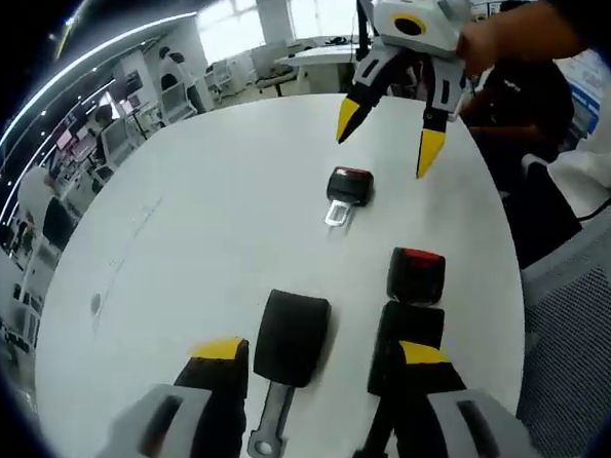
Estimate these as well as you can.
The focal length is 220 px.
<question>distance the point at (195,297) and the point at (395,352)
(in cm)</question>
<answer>19.9 cm</answer>
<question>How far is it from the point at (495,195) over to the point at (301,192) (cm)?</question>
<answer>28.4 cm</answer>
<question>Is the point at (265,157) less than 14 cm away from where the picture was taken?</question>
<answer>no</answer>
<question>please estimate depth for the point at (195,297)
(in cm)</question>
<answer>20.3 cm</answer>
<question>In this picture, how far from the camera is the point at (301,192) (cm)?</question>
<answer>27.3 cm</answer>
